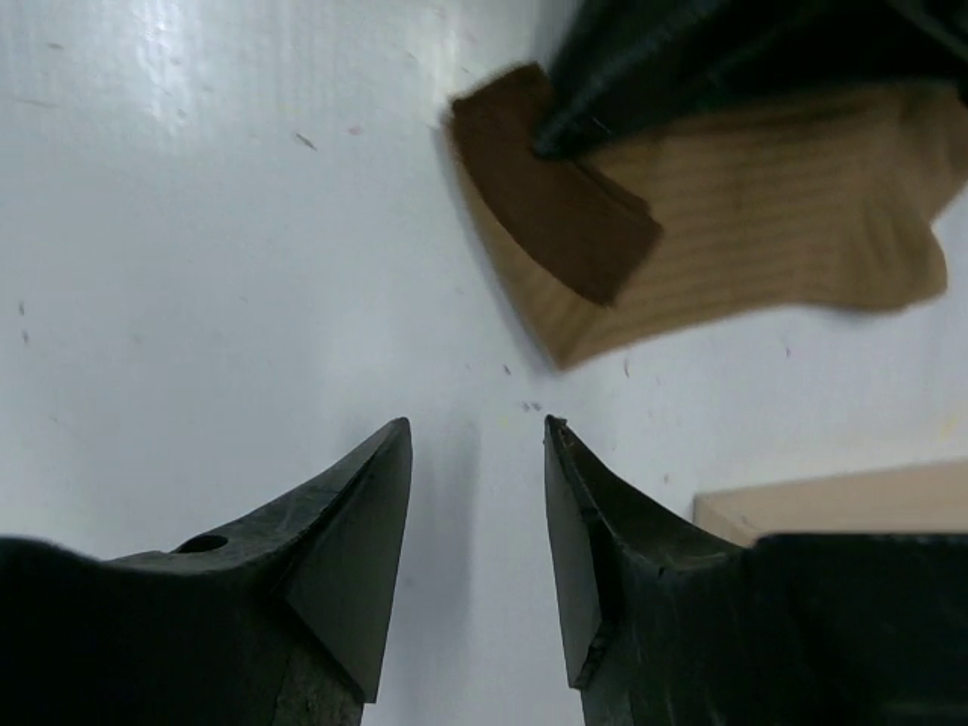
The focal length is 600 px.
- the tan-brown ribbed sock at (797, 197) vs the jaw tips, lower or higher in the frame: higher
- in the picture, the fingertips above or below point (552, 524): above
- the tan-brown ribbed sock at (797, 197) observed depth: 20 cm
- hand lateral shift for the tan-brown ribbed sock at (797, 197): right 11 cm
